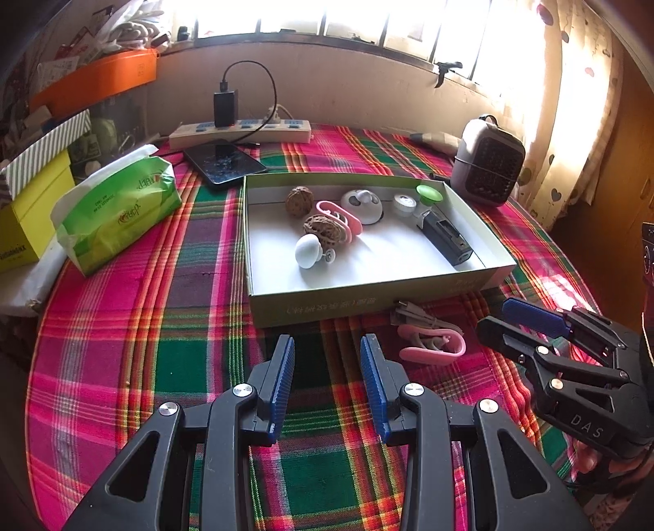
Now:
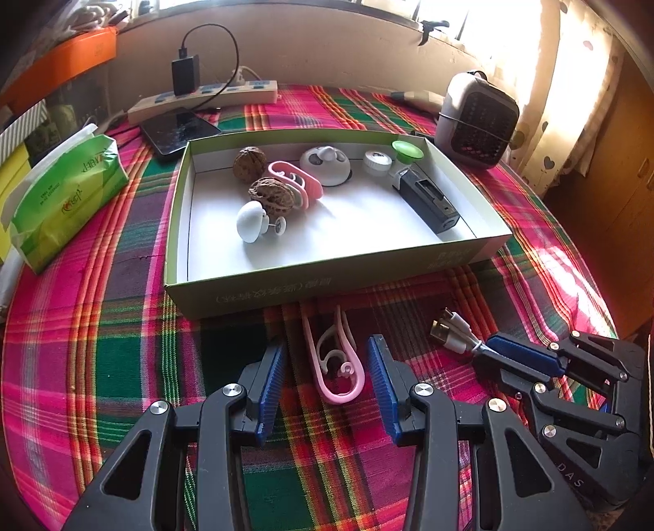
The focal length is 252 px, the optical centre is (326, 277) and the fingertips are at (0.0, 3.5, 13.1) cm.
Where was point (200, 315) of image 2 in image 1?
[268, 324]
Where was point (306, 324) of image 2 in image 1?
[354, 335]
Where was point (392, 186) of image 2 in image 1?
[416, 225]
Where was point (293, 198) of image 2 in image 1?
[340, 233]
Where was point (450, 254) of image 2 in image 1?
[465, 281]
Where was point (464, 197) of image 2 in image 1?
[477, 234]
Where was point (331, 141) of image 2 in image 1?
[365, 185]
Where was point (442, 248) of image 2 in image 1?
[459, 276]
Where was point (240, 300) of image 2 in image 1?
[305, 312]
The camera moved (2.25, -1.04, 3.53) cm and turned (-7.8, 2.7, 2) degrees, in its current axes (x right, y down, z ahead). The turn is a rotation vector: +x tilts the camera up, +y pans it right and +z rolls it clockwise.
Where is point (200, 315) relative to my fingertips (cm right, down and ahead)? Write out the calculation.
Same point in image 1: (268, 324)
Lens distortion: too large to triangulate
Depth ≈ 12.0 cm
Right of the camera ≈ -6.7 cm
Down from the camera ≈ 2.0 cm
Offset = (right, down, depth) − fingertips = (-6.7, 2.0, 12.0) − (0.0, 3.5, 13.1) = (-6.7, -1.5, -1.1) cm
Between the fingers? no
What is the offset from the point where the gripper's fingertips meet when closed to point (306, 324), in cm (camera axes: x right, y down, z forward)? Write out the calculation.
Same point in image 1: (354, 335)
Lens distortion: small
Corrected for the turn = (354, 335) rotated by (7.8, -2.7, -2) degrees = (343, 299)
Parallax in x = 343 − 306 = 37 px
Pixels from centre = 343 − 326 = 17 px
Depth = (focal length × move right − pixels from centre × move ahead) / parallax = (252 × 2.25 − 17 × 3.53) / 37 = (567 − 60.01) / 37 = 506.99 / 37 = 13.7 cm
Right of the camera = (x − centre x) × depth / focal length = (306 − 326) × 13.7 / 252 = -1.1 cm
Down from the camera = (y − centre y) × depth / focal length = (324 − 277) × 13.7 / 252 = 2.6 cm
Offset = (right, down, depth) − fingertips = (-1.1, 2.6, 13.7) − (0.0, 3.5, 13.1) = (-1.1, -0.9, 0.6) cm
Between the fingers? maybe
